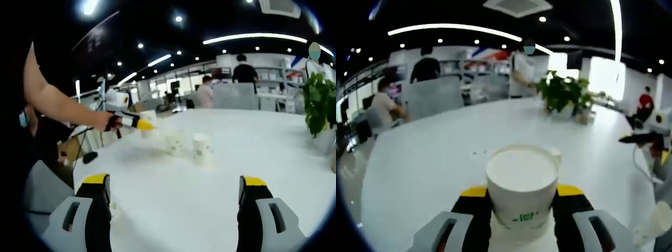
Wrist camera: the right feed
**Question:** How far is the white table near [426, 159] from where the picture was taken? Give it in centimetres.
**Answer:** I'd say 33.8 centimetres.

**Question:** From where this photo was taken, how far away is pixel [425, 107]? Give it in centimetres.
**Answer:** Close to 74.8 centimetres.

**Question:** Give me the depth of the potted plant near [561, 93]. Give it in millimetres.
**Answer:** Around 610 millimetres.

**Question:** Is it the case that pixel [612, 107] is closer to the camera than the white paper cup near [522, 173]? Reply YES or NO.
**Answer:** NO

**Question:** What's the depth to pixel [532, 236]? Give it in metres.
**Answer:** That's 0.079 metres.

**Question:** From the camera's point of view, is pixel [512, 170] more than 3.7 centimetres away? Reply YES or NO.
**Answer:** YES

